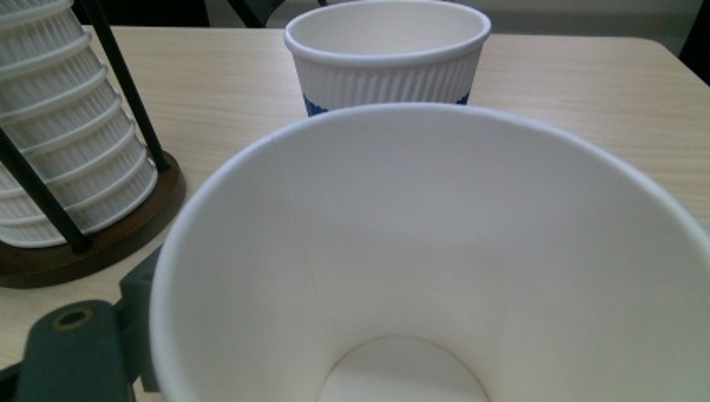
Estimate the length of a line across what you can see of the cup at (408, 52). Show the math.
True size ≈ 6.4 cm
Edge pixels: (295, 61), (480, 47)
Apparent size = √((480 - 295)² + (61 - 47)²) = 186 px
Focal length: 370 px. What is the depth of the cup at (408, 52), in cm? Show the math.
Distance = focal length × true size / apparent size = 370 × 6.4 / 186 = 12.7 cm
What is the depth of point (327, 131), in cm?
8.1
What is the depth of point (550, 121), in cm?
25.8
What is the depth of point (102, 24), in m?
0.163
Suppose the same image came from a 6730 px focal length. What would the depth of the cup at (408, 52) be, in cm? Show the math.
Distance = focal length × true size / apparent size = 6730 × 6.4 / 186 = 231.6 cm
